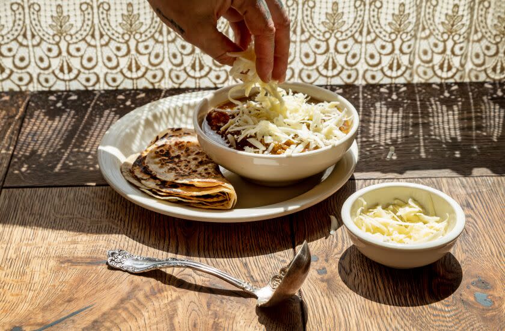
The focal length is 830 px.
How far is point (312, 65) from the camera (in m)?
1.226
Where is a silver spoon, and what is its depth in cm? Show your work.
Position in the image: (264, 295)
Opposite edges: (107, 260), (302, 282)
Size in pixels = √((302 − 107)² + (282 − 260)²) = 196 px
True size ≈ 17.1 cm
Distance = focal length × true size / size in pixels = 830 × 17.1 / 196 = 72.4 cm
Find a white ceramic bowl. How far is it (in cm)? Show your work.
Position in the image: (270, 162)
Opposite edges: (200, 144), (351, 144)
Size in pixels = 351 − 200 = 151 px
True size ≈ 15.0 cm
Distance = focal length × true size / size in pixels = 830 × 15.0 / 151 = 82.5 cm
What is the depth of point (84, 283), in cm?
74.3
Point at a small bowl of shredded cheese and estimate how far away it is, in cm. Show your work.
Position in the image: (403, 223)
Opposite edges: (342, 218), (463, 228)
Size in pixels = √((463 − 342)² + (228 − 218)²) = 121 px
True size ≈ 10.9 cm
Distance = focal length × true size / size in pixels = 830 × 10.9 / 121 = 74.8 cm
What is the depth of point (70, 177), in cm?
89.7
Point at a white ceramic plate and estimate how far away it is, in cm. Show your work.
Position in the image: (246, 191)
Opposite edges: (101, 140), (325, 198)
Size in pixels = √((325 − 101)² + (198 − 140)²) = 231 px
True size ≈ 24.0 cm
Distance = focal length × true size / size in pixels = 830 × 24.0 / 231 = 86.2 cm
